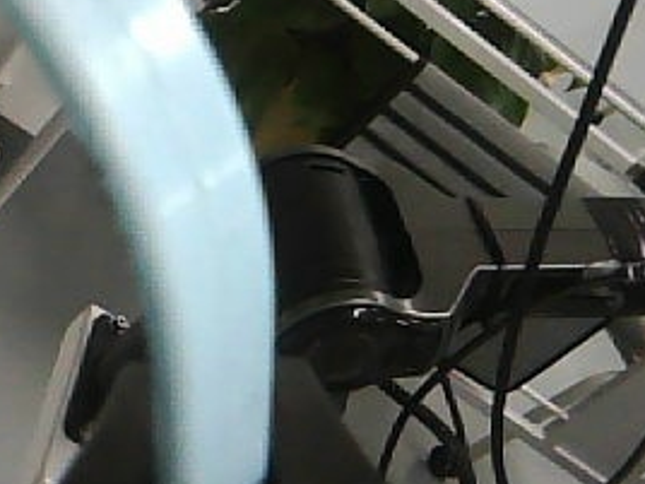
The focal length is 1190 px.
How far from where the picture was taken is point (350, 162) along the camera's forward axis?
52.0 cm

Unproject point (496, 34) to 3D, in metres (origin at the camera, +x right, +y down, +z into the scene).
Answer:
(0.175, -0.209, 1.204)

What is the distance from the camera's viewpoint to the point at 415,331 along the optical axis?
0.486m

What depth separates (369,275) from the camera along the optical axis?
0.485 m

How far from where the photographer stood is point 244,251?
0.287ft

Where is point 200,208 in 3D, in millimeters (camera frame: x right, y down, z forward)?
(-9, -2, 83)

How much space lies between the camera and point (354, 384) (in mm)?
488

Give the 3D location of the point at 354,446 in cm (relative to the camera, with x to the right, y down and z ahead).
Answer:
(0.3, 1.8, 10.6)

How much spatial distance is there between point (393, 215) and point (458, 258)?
0.108 feet

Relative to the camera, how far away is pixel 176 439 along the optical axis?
98mm

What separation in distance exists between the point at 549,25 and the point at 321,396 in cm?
110.3

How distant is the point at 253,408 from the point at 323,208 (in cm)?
41.3

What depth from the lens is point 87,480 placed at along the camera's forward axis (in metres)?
0.098

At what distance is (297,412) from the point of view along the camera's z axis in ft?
0.371

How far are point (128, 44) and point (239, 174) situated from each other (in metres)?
0.013

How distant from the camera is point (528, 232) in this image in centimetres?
53.1

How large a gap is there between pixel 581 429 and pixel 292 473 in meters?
1.354

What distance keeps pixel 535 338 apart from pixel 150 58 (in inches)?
19.08
